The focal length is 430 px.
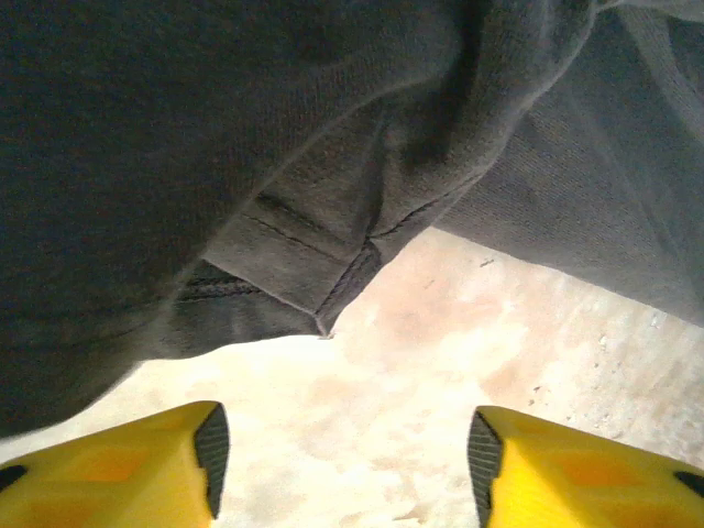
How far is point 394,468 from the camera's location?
188 mm

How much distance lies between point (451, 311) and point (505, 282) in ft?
0.092

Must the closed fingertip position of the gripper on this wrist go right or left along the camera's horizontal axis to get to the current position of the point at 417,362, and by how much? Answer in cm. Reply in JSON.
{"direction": "right", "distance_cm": 2.7}

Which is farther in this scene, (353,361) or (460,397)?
(460,397)

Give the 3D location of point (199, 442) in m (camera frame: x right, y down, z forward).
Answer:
(-0.027, 0.032, 0.079)

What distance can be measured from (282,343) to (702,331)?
329 mm

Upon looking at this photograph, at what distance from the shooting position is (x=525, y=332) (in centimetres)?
19.6

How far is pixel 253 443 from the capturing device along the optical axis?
0.468 ft

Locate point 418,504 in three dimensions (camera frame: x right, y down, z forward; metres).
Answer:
(0.036, 0.115, 0.209)

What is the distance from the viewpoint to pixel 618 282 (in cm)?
19.4

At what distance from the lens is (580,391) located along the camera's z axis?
24.9 centimetres

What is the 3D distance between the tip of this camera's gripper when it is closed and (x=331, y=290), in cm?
4.0

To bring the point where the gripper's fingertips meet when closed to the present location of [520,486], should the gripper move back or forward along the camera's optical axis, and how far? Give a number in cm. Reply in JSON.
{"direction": "back", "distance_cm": 2.5}

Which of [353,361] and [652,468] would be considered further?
[353,361]

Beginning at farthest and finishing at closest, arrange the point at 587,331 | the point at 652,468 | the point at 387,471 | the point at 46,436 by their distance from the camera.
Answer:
the point at 587,331
the point at 387,471
the point at 46,436
the point at 652,468

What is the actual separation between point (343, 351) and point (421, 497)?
0.110 m

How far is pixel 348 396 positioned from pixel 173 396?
0.201 ft

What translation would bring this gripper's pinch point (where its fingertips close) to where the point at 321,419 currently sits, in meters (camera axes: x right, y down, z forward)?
(-0.009, 0.020, 0.060)

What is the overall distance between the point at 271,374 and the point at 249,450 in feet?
0.097

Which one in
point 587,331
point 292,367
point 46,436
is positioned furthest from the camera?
point 587,331

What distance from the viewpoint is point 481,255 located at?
161mm

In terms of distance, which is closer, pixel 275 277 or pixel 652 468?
pixel 652 468

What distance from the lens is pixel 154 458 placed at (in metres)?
0.068

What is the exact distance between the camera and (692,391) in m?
0.353

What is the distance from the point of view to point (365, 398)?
0.161 meters

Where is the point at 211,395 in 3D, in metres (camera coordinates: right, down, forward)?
(-0.039, 0.038, 0.127)

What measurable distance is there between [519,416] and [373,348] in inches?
2.83
